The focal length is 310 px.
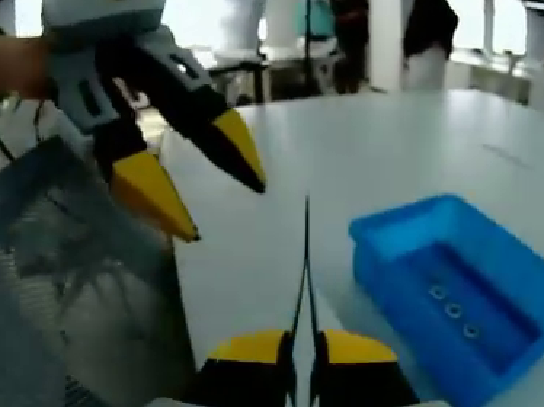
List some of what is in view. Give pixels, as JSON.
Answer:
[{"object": "thin dark metal tweezers", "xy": [306, 268]}]

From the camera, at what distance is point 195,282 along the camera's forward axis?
265mm

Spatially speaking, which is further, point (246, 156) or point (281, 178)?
point (281, 178)

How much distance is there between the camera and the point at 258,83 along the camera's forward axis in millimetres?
1018

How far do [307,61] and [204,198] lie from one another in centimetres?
177.2

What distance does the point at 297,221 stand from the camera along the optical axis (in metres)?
0.336

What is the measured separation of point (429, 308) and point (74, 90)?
23.2 cm

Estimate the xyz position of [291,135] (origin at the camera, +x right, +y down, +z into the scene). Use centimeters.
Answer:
(3.6, -12.8, 57.4)

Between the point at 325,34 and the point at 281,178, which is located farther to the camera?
the point at 325,34

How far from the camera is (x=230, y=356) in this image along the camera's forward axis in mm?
84

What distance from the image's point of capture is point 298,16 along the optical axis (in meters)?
1.859

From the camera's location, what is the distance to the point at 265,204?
0.373m

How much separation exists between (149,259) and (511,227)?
1.301 feet

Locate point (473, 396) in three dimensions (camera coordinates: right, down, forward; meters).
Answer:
(0.109, 0.114, 0.122)

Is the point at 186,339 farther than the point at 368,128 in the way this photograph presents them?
No

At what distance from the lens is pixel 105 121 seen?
0.432ft

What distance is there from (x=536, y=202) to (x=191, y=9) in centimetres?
370.8

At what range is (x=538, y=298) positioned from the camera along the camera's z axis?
16.5 cm
